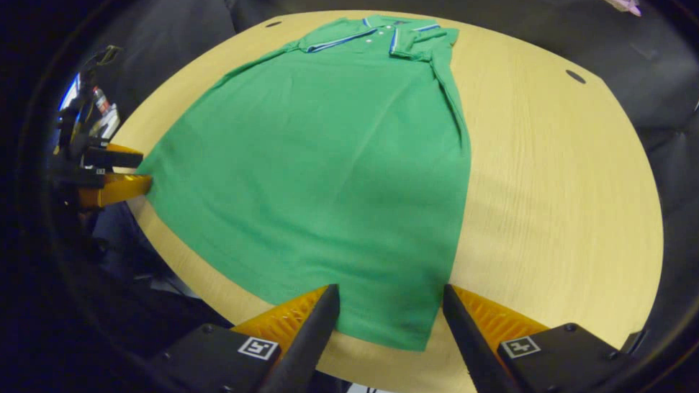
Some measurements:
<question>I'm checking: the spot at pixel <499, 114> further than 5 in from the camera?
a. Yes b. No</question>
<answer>a.</answer>
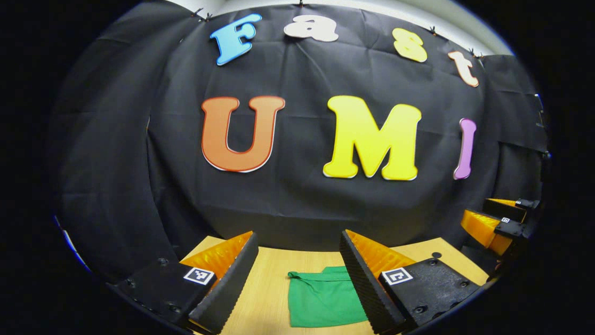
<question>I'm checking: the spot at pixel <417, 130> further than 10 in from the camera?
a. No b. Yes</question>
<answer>b.</answer>
